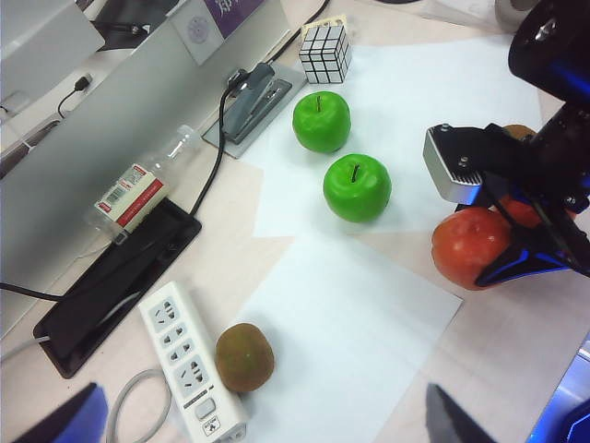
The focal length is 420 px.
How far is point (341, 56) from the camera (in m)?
0.63
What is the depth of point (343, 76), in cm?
65.1
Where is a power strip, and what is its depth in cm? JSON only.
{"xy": [214, 414], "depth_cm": 43.4}
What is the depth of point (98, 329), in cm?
56.4
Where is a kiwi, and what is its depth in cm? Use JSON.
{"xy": [244, 359], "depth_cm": 43.5}
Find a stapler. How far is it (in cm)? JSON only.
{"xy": [271, 87], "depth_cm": 66.2}
